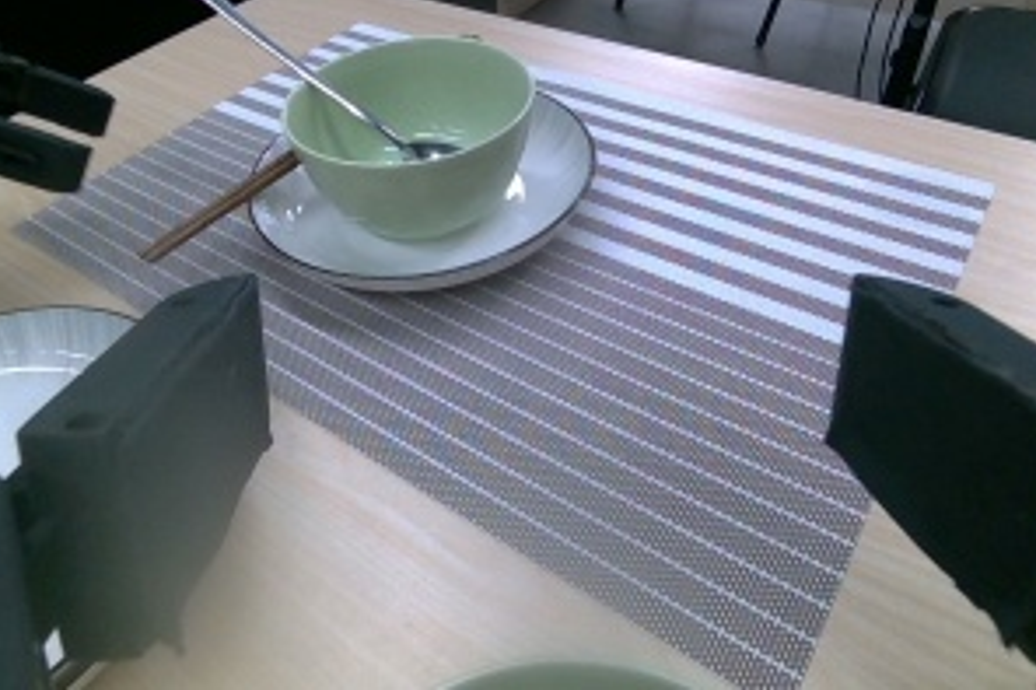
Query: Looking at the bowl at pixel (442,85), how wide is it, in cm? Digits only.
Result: 11.7
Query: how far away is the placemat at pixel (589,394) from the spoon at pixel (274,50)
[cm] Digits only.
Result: 23.2
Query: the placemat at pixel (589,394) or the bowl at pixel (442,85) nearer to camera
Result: placemat
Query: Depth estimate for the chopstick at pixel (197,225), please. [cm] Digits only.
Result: 38.1
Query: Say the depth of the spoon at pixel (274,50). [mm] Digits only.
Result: 385
